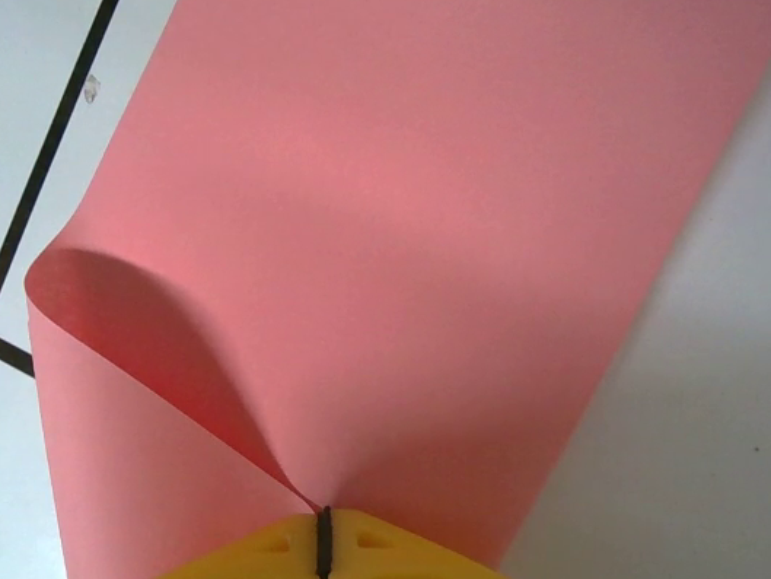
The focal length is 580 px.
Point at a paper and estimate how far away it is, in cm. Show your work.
Location: (347, 276)
Edges: (31, 301), (640, 301)
Size in the image = 640 − 31 = 609 px
Real size ≈ 10.7 cm
Distance = focal length × real size / size in the image = 580 × 10.7 / 609 = 10.2 cm
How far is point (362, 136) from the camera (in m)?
0.100
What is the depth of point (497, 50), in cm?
9.5
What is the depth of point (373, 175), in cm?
9.9
